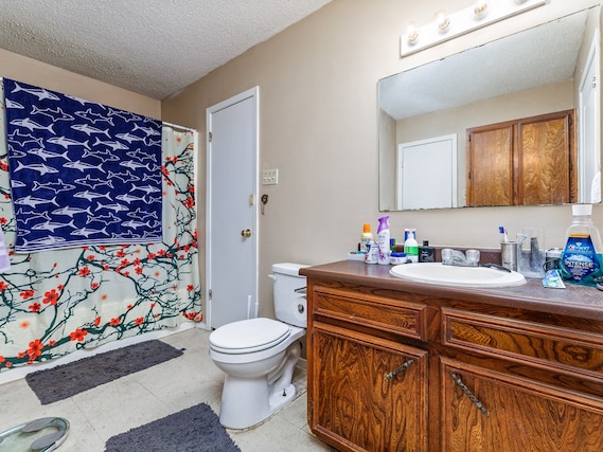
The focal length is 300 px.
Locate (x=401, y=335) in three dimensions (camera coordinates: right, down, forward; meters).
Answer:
(0.35, 0.38, 1.03)

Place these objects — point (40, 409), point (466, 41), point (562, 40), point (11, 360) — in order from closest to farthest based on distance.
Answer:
point (562, 40), point (466, 41), point (40, 409), point (11, 360)

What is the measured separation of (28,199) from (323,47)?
207 centimetres

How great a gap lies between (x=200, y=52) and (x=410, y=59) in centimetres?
164

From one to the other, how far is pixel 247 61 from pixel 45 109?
138 centimetres

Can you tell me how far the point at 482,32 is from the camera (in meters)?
1.30

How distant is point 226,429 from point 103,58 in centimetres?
275

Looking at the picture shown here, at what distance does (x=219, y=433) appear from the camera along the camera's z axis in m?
1.41

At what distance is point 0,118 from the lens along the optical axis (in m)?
1.92

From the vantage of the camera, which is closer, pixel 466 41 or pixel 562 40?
pixel 562 40

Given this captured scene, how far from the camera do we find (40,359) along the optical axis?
2055 mm

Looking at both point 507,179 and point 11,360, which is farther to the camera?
point 11,360

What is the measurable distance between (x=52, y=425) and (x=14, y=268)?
1003 mm

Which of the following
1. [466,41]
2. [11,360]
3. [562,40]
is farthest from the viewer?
[11,360]

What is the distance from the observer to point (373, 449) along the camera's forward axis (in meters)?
1.10

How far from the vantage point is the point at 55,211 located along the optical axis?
6.83 feet

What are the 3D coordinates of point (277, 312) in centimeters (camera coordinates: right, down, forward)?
(-15, 53, 187)

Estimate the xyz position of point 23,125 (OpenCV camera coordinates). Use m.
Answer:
(-1.72, -0.63, 1.96)

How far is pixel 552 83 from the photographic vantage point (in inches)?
45.8

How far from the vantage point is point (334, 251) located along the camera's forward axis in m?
1.81

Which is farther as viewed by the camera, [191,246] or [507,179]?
[191,246]

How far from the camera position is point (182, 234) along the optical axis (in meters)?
2.73

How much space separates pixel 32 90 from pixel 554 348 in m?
2.91
